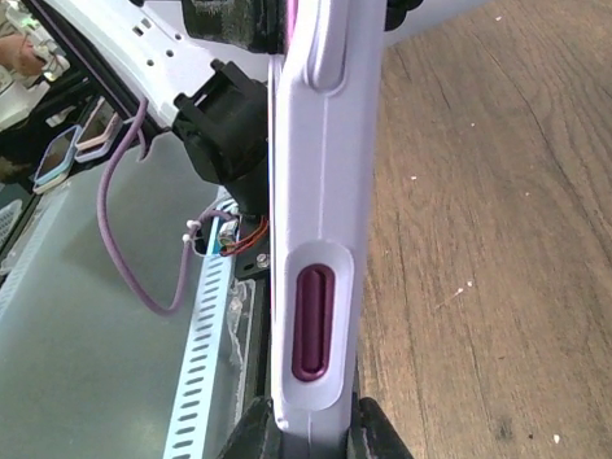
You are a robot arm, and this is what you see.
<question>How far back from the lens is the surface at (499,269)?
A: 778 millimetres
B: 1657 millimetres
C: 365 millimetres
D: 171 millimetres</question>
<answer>C: 365 millimetres</answer>
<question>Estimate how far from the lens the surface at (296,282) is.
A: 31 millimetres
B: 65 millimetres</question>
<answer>B: 65 millimetres</answer>
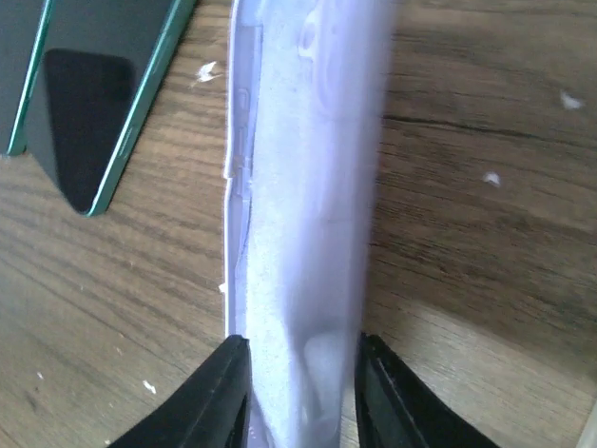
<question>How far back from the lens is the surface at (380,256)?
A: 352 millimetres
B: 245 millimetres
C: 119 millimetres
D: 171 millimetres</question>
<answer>C: 119 millimetres</answer>
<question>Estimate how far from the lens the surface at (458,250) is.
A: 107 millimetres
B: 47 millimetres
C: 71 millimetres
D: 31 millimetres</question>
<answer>A: 107 millimetres</answer>
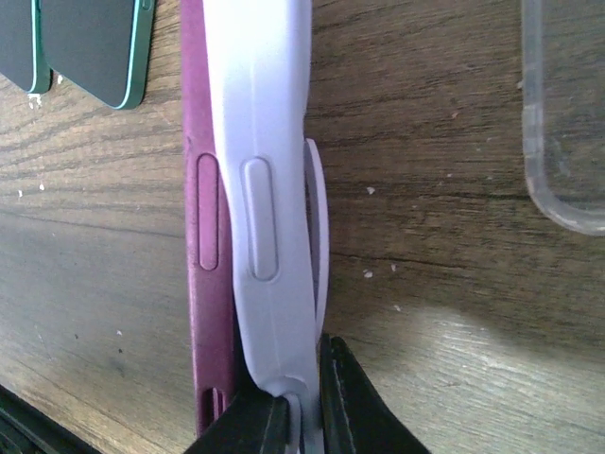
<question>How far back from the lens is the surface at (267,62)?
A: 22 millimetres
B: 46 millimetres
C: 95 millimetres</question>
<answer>B: 46 millimetres</answer>
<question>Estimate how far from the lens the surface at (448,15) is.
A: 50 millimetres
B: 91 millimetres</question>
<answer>B: 91 millimetres</answer>
